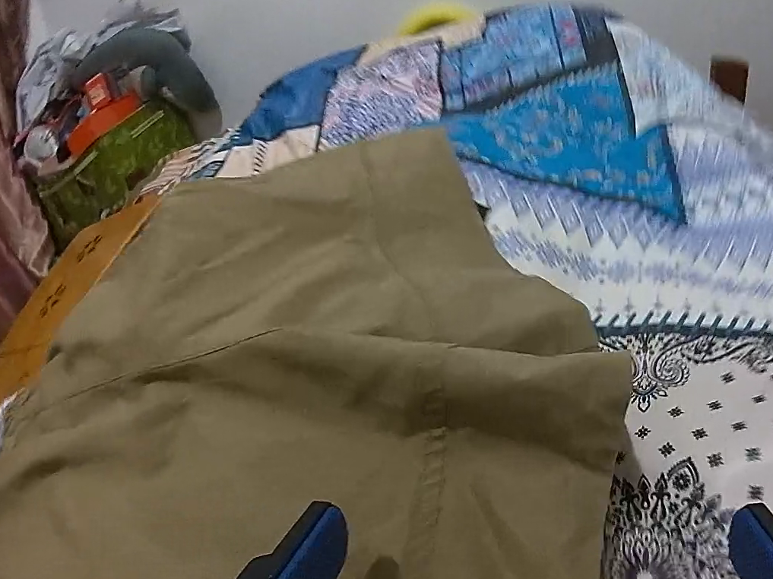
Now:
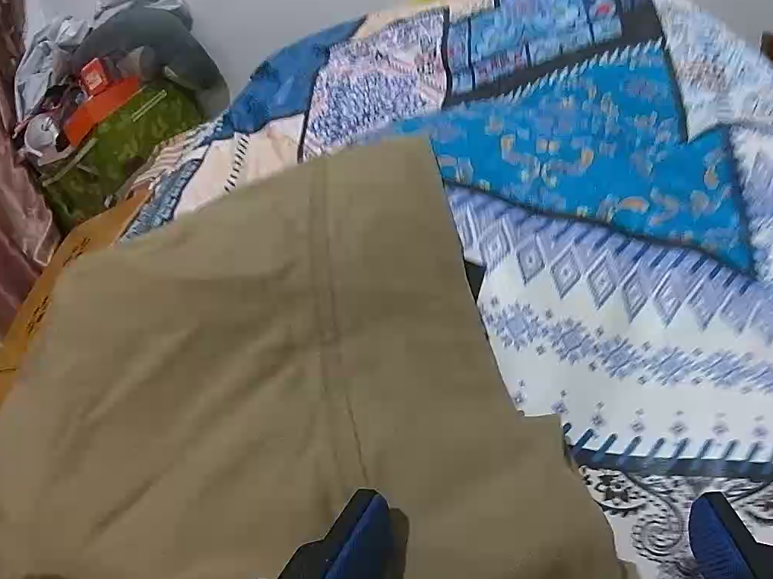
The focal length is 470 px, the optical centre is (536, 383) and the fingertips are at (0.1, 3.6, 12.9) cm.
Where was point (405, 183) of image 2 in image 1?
[431, 154]
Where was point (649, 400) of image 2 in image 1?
[606, 292]
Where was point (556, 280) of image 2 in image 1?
[538, 217]
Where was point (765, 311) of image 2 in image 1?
[692, 240]
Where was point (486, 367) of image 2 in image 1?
[494, 254]
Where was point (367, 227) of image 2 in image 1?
[408, 178]
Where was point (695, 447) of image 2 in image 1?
[641, 317]
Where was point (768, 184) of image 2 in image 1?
[694, 161]
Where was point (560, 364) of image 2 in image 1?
[543, 267]
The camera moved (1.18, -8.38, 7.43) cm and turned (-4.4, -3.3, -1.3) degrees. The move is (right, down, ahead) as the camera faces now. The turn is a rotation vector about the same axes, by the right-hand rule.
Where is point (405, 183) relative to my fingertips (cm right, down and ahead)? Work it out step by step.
Match in image 1: (431, 154)
Lens distortion: too large to triangulate
Depth by eye ≈ 21.0 cm
Right of the camera ≈ -6.4 cm
Down from the camera ≈ -9.8 cm
From the fingertips = (right, down, depth) - fingertips = (-6.4, -9.8, 21.0) - (0.1, 3.6, 12.9) = (-6.5, -13.4, 8.1) cm
Between the fingers? no
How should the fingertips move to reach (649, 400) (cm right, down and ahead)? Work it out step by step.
Match in image 1: (606, 292)
Lens distortion: small
Without the rotation = (606, 292) rotated by (4.4, 3.3, 1.3) degrees = (638, 255)
Parallax in y = 255 - 400 = -145 px
Pixels from centre = 255 - 383 = -128 px
Depth = (focal length × move down - pixels from centre × move ahead) / parallax = (470 × (-8.38) - (-128) × 7.43) / (-145) = (-3938.6 - (-951.04)) / (-145) = -2987.56 / (-145) = 20.6 cm
Right of the camera ≈ 5.1 cm
Down from the camera ≈ 0.8 cm
From the fingertips = (right, down, depth) - fingertips = (5.1, 0.8, 20.6) - (0.1, 3.6, 12.9) = (5.0, -2.8, 7.7) cm
Between the fingers? no
